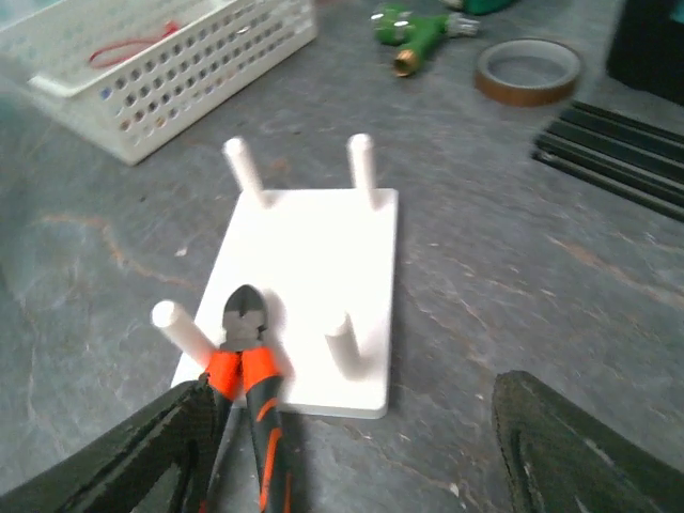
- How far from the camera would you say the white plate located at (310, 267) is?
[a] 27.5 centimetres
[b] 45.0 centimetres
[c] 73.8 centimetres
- [a]
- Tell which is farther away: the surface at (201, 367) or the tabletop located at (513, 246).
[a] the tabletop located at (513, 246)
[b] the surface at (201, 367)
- [a]
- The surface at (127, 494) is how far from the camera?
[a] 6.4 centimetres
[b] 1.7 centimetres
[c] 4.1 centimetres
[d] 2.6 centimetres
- [a]
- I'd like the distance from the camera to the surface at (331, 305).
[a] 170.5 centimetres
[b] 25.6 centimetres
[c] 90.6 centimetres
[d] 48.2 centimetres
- [b]
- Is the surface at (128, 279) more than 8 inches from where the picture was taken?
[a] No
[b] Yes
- [b]
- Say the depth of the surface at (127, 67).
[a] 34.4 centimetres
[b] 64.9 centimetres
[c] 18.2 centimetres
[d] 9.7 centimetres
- [a]
